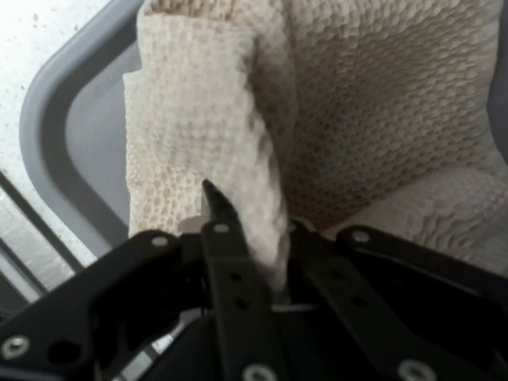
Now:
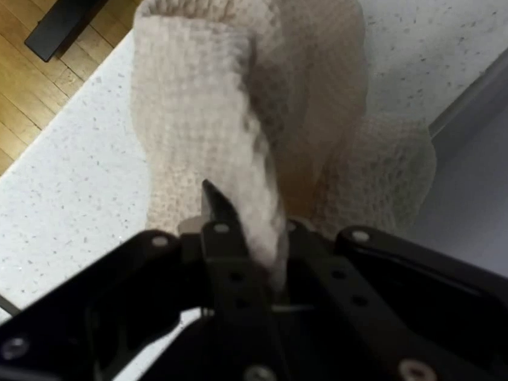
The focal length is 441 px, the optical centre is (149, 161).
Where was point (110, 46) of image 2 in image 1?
out of view
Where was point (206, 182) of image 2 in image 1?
moved
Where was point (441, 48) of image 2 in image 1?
out of view
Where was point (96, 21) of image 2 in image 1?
out of view
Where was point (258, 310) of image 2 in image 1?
on the gripper
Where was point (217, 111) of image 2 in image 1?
moved
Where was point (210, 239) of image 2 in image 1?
on the gripper
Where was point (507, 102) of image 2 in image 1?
out of view
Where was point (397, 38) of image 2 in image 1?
out of view
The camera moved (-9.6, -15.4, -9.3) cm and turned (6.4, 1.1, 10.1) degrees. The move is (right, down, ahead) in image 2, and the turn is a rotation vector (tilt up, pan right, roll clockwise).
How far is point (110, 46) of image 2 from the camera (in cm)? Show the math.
Same point in image 1: out of view, so can't triangulate
Estimated depth ≈ 111.7 cm
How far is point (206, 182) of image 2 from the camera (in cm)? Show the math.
Same point in image 1: it moved, so can't triangulate
Estimated depth ≈ 14.8 cm
